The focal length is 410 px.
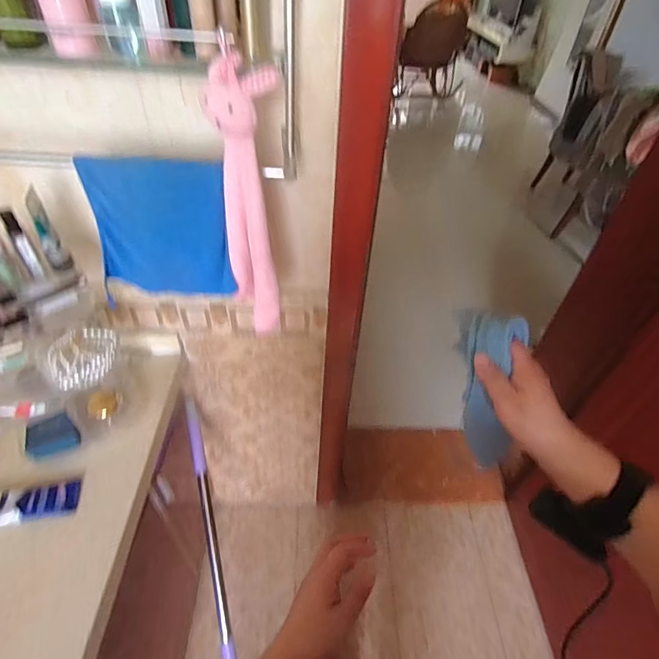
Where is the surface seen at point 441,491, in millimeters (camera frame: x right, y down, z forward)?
(419, 605, 1551)

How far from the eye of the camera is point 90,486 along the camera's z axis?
0.688 meters

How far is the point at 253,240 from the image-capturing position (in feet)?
1.839

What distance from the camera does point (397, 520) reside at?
1.465 meters

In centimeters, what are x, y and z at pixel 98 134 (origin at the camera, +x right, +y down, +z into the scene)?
(-33.8, -28.5, 60.5)

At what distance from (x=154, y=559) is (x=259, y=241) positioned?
44.96 inches

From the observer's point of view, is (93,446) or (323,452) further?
(323,452)

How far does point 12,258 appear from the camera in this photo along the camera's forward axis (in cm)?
57.9

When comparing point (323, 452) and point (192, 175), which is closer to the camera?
point (192, 175)

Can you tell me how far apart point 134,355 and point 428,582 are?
1153 millimetres

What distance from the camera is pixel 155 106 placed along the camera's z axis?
57.3 centimetres

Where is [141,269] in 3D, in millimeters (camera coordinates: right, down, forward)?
(-293, -94, 647)

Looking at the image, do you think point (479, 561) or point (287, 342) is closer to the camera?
point (287, 342)

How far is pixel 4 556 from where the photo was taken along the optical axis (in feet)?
1.995

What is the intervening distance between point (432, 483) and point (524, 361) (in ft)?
4.276

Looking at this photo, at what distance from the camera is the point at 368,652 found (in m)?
1.191

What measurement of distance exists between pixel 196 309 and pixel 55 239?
0.285 meters

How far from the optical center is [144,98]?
1.863 ft

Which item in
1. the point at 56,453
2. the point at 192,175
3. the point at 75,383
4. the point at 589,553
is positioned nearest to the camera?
the point at 589,553

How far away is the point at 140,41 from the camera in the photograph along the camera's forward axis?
1.534 ft

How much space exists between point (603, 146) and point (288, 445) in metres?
2.373

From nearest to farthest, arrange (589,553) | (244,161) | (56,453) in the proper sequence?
(589,553), (244,161), (56,453)

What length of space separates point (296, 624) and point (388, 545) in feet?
3.711
